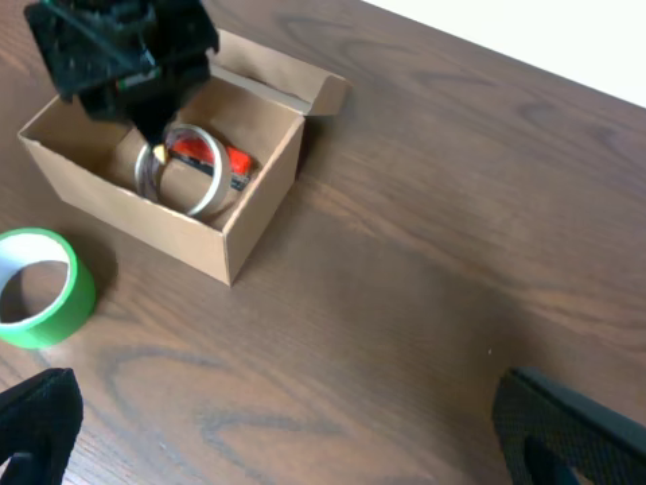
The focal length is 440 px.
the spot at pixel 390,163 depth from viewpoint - 49 centimeters
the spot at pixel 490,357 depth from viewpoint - 40 centimeters
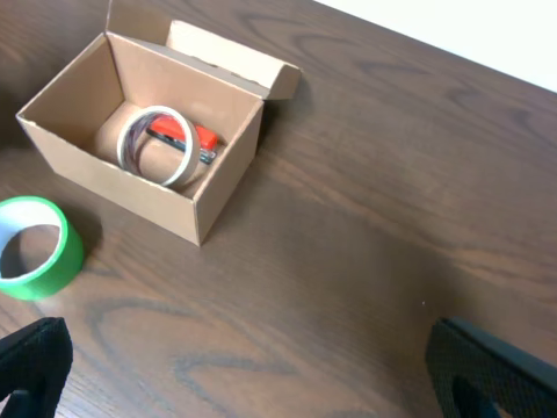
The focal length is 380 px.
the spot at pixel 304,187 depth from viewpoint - 45 centimeters
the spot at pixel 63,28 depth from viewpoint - 51 centimeters
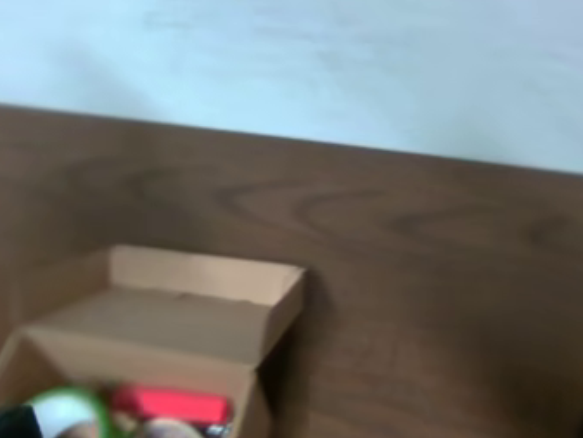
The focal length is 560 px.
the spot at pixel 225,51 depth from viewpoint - 61 centimeters
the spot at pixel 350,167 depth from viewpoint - 64 centimeters
